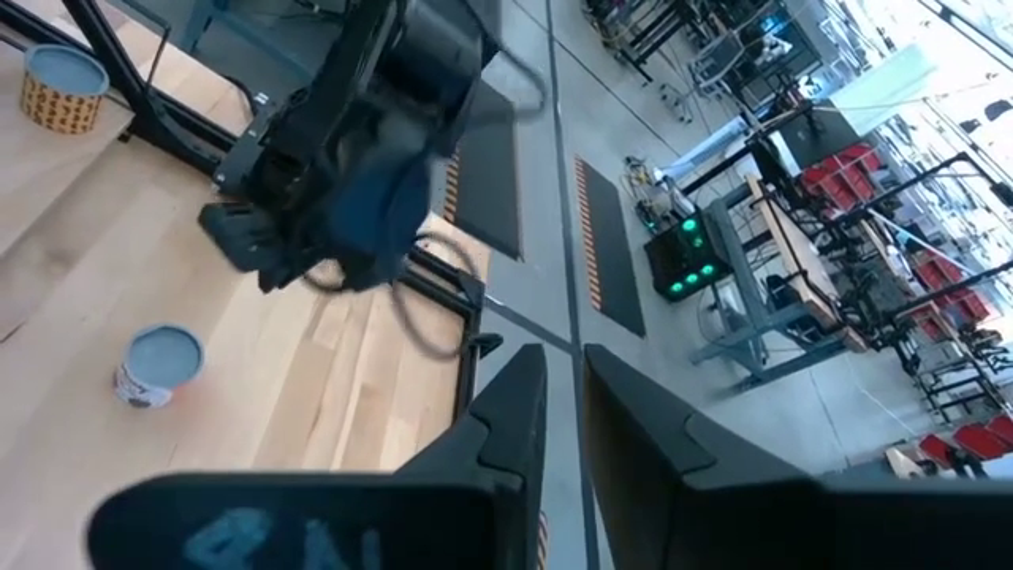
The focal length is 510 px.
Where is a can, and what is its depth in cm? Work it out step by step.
Location: (163, 361)
Edges: (139, 407), (181, 326)
Apparent size = sqrt((181 - 139)^2 + (407 - 326)^2) = 91 px
True size ≈ 8.5 cm
Distance from the camera = focal length * true size / apparent size = 510 * 8.5 / 91 = 47.6 cm
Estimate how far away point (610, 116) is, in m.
5.059
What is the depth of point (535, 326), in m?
2.480
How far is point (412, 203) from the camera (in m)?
0.346
